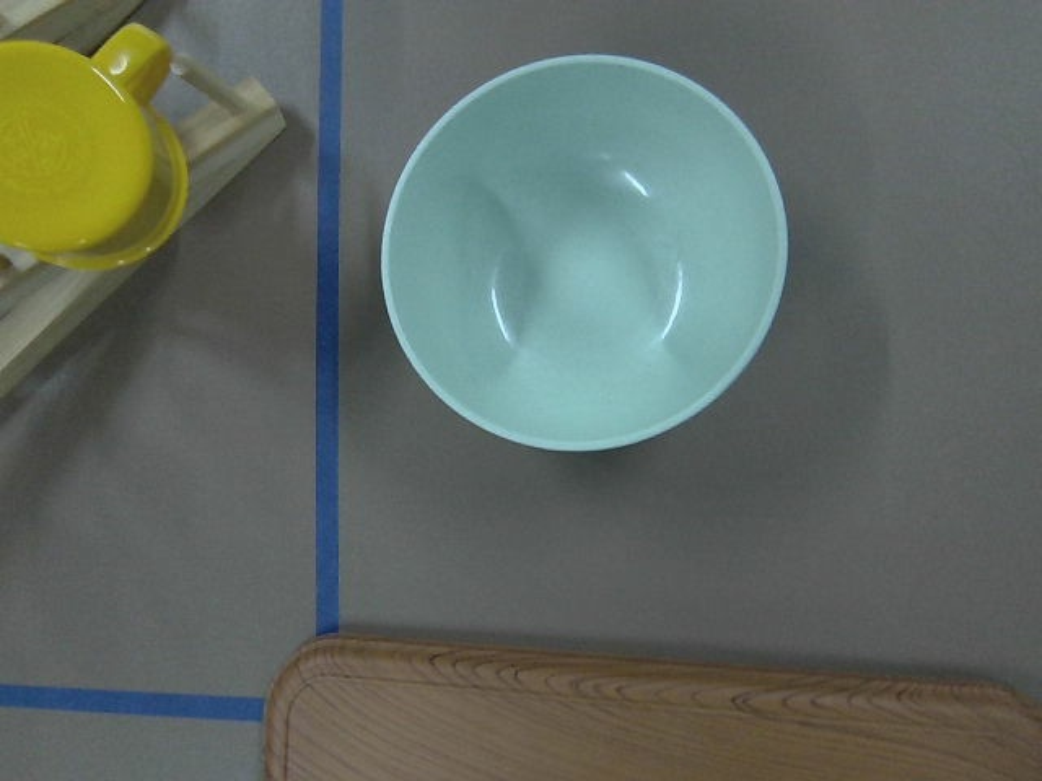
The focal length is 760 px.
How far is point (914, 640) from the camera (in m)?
0.275
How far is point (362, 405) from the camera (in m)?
0.320
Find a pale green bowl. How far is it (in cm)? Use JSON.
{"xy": [583, 231], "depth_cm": 30.2}
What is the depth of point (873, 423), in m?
0.283
